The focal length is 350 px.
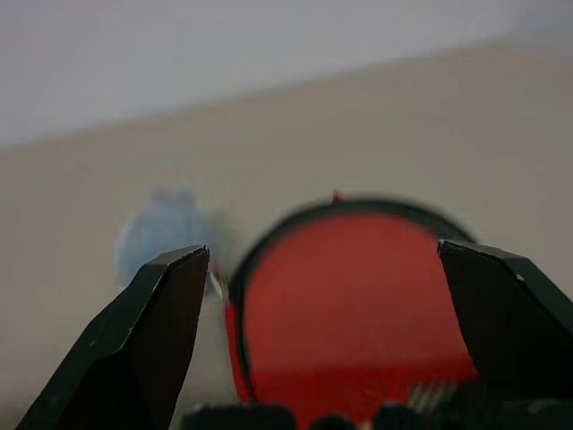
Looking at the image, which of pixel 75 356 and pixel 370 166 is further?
pixel 370 166

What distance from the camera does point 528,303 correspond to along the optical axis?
0.067m

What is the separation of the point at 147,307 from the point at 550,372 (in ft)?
0.244

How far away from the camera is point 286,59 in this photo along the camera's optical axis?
22.48 inches

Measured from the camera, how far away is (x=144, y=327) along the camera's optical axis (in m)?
0.064

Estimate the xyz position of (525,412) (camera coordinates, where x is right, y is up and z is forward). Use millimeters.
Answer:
(34, -27, 48)

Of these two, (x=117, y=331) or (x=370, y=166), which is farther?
(x=370, y=166)

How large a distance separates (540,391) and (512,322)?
0.013m

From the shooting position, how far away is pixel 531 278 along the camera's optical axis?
0.070 metres

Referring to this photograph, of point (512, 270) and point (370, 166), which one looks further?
point (370, 166)

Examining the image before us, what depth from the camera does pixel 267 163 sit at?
15.36 inches

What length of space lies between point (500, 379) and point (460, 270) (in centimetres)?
2.7

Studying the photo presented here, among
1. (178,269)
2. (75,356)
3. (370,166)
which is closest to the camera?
(75,356)

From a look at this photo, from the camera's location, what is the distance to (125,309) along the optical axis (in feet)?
0.215

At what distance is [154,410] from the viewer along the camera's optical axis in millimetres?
66

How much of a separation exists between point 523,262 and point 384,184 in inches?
9.73

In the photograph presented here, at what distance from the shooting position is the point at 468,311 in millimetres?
87

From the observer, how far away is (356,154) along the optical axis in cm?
37.5

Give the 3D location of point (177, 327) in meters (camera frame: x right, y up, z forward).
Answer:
(-0.023, -0.025, 0.078)

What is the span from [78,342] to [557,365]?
84mm

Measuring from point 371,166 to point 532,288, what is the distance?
0.960ft

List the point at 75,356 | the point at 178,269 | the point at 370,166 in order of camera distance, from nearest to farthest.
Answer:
the point at 75,356 → the point at 178,269 → the point at 370,166

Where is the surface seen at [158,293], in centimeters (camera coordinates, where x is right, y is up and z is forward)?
(-2.5, -1.6, 7.0)
